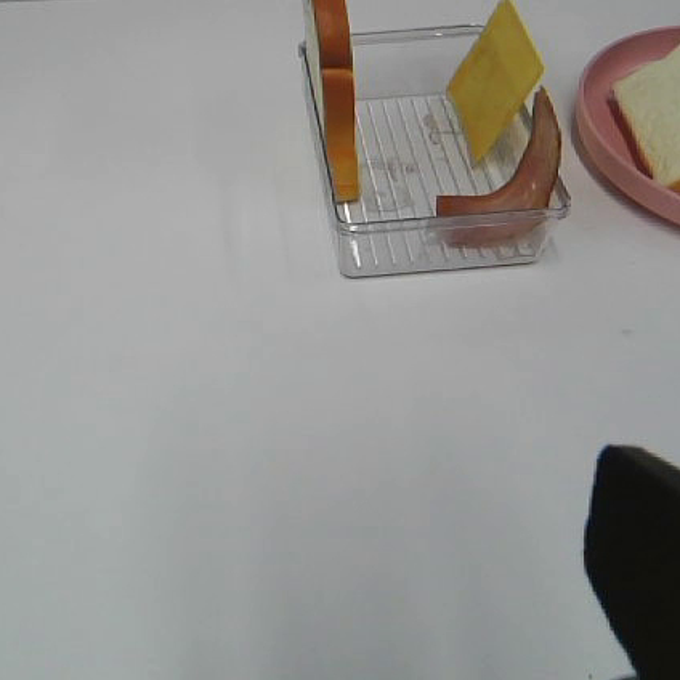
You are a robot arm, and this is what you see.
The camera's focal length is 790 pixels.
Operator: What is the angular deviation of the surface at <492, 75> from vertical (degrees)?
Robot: 17
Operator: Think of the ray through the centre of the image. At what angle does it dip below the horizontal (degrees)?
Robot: 53
